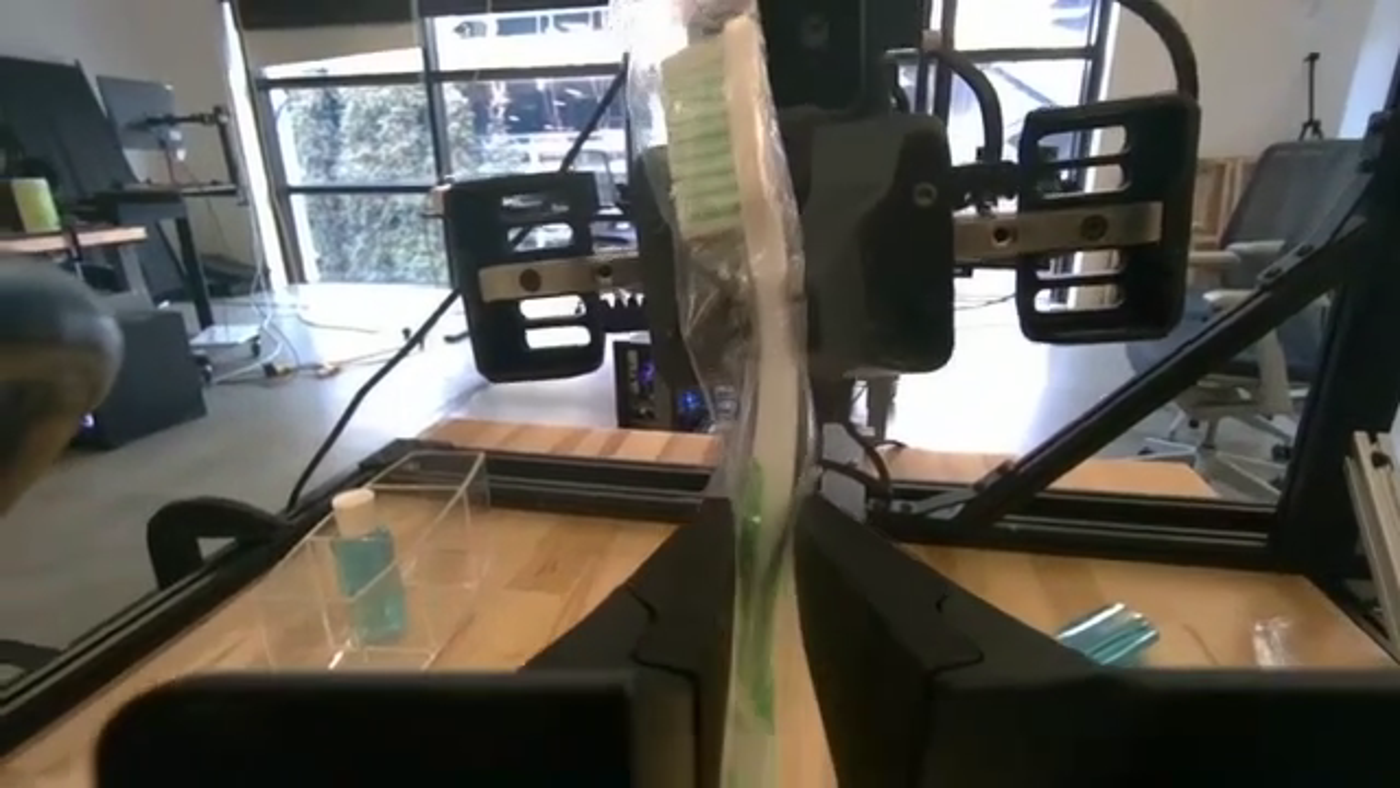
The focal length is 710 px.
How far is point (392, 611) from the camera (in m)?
0.410
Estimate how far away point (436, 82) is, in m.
4.203
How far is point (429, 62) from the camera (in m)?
4.167
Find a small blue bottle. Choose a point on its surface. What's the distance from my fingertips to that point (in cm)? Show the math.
Where the fingertips would meet: pixel (770, 525), depth ≈ 11.0 cm
Small blue bottle: pixel (362, 546), depth ≈ 39.9 cm
Forward = object depth - fingertip depth = 39.9 - 11.0 = 28.9 cm
Right of the fingertips ≈ -20.4 cm
Down from the fingertips ≈ 6.3 cm
Straight-line distance = √(forward² + right² + down²) = √(28.9² + (-20.4)² + 6.3²) = 35.9 cm
